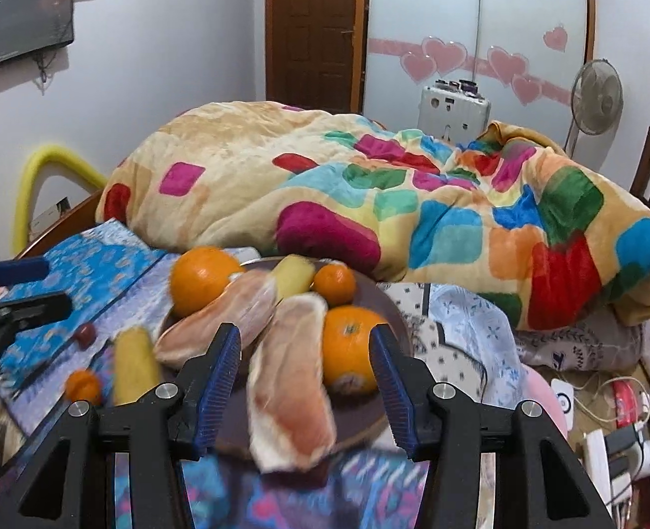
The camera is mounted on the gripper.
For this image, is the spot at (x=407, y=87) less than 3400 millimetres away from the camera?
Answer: Yes.
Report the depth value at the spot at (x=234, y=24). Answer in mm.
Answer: 1810 millimetres.
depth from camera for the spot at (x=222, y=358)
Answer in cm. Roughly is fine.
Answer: 9 centimetres.
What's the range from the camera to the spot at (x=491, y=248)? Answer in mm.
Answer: 438 millimetres.
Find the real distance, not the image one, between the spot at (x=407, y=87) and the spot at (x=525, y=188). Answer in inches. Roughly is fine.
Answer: 57 inches.
